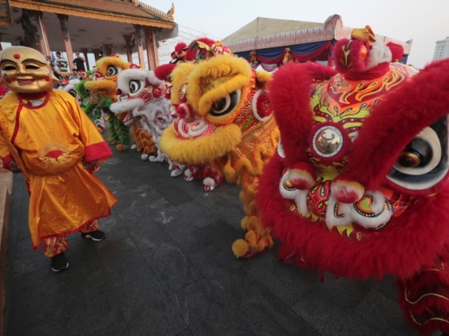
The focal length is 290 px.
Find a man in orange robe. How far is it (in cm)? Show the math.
Position in the image: (49, 154)
Edge pixels: (16, 46), (68, 266)
Apparent span = sqrt((68 - 16)^2 + (266 - 46)^2) = 226 px
Actual span: about 155.1 cm
Distance = focal length * actual span / apparent span = 290 * 155.1 / 226 = 199.0 cm
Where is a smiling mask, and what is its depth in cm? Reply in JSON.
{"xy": [25, 70], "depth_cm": 180.2}
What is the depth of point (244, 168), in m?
2.07
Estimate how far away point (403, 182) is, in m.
1.27
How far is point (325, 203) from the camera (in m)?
1.39
